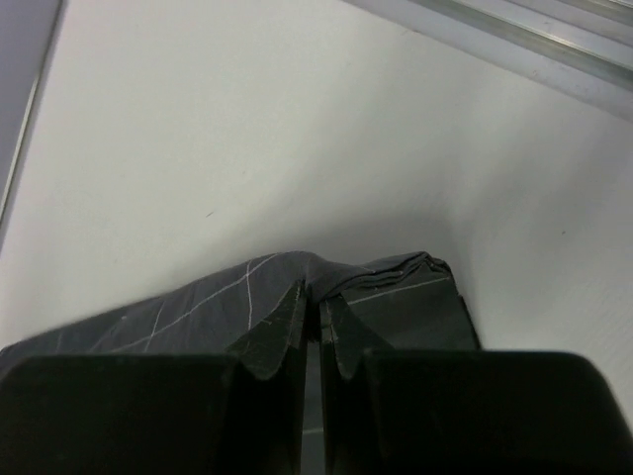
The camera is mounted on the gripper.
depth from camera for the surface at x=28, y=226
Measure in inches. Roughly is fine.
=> 16 inches.
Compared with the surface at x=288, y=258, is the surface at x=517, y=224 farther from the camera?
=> No.
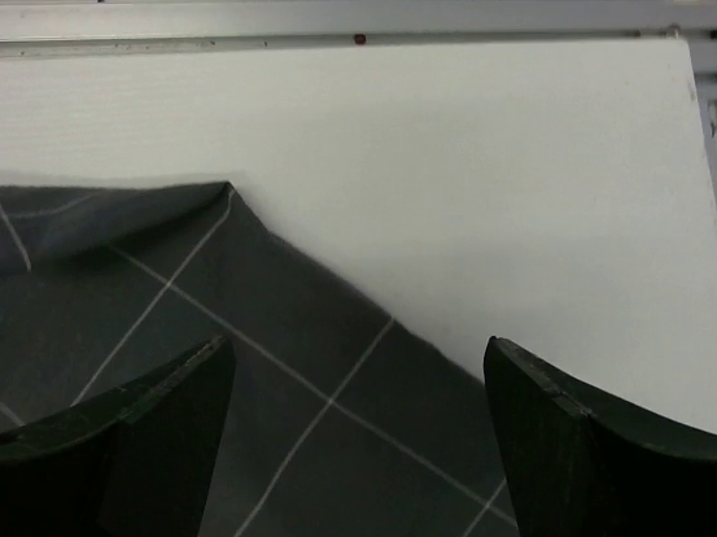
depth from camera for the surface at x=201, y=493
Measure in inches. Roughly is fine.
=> 5 inches.
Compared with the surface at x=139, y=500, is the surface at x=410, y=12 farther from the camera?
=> Yes.
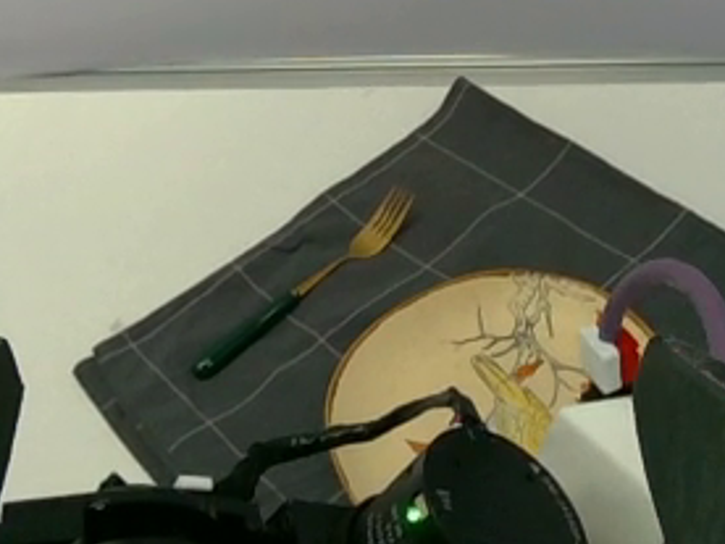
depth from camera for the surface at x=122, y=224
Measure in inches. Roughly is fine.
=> 31 inches.
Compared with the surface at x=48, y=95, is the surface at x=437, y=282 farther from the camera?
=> No.
